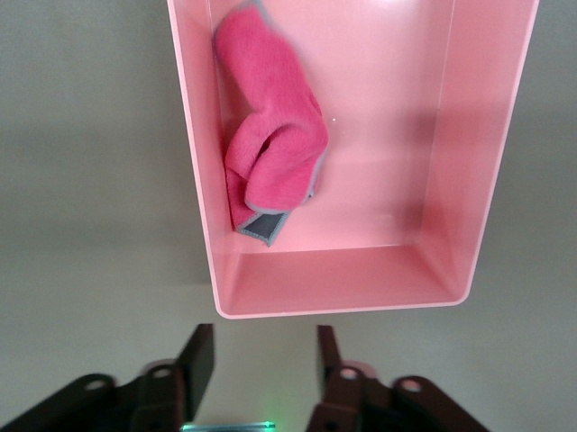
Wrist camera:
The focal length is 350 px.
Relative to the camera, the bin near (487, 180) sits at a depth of 11.5 inches.
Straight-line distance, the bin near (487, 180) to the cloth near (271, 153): 7.5 inches.
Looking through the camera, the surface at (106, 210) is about 15.1 inches away.
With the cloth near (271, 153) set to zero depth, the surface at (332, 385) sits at -8.7 inches.
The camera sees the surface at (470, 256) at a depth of 12.9 inches.
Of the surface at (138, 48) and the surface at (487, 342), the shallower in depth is the surface at (138, 48).
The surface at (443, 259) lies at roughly 14.9 inches from the camera.
